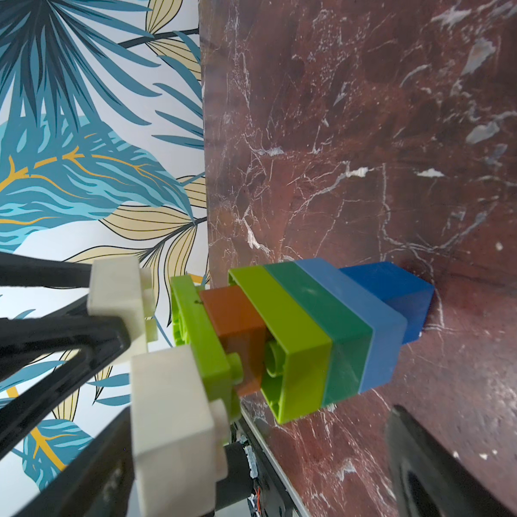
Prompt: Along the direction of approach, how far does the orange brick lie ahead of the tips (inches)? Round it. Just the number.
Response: 1

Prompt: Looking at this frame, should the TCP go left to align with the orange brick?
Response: Yes.

